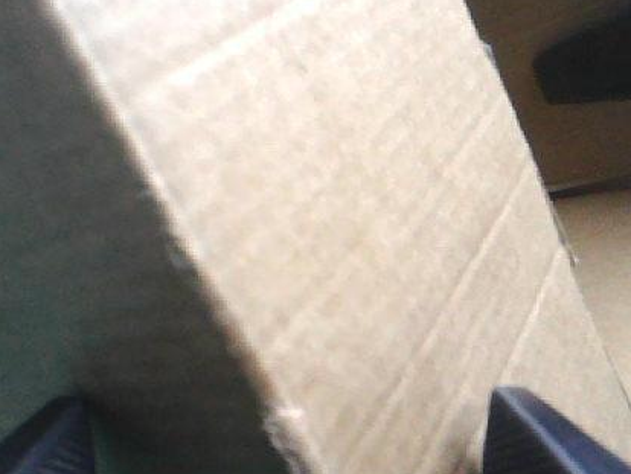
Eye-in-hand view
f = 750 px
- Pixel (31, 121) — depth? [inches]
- About 3.5 inches from the camera.
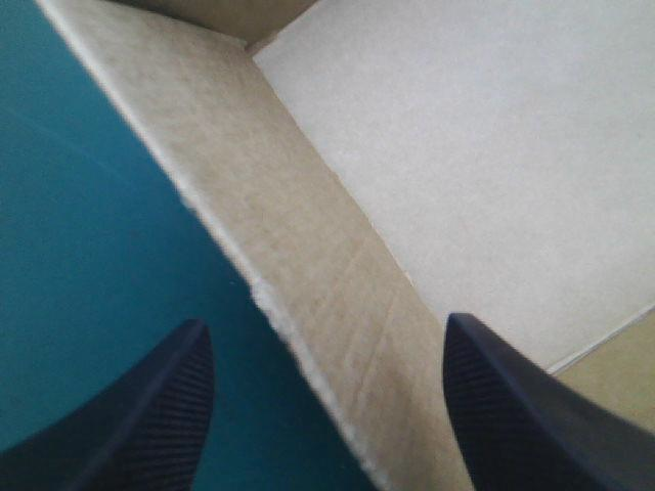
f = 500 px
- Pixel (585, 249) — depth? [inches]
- About 8.1 inches from the camera.
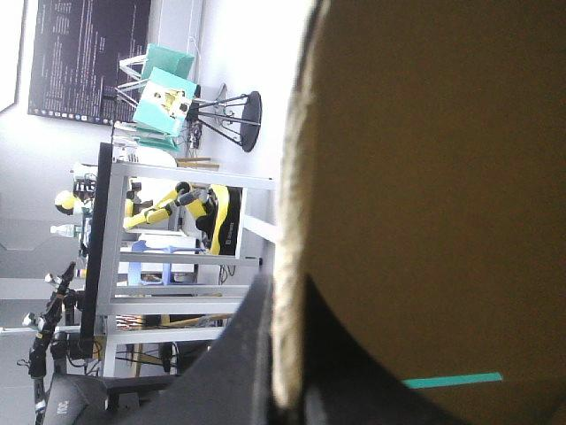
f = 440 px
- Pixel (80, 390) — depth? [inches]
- About 52.3 inches from the camera.
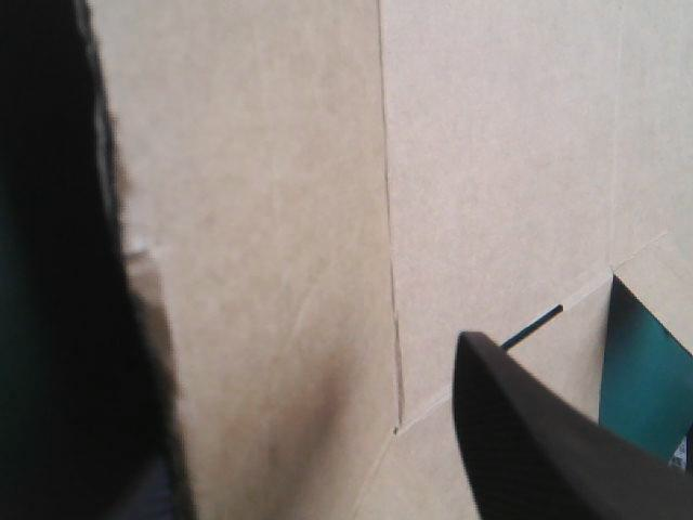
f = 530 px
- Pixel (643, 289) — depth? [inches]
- About 12.0 inches from the camera.
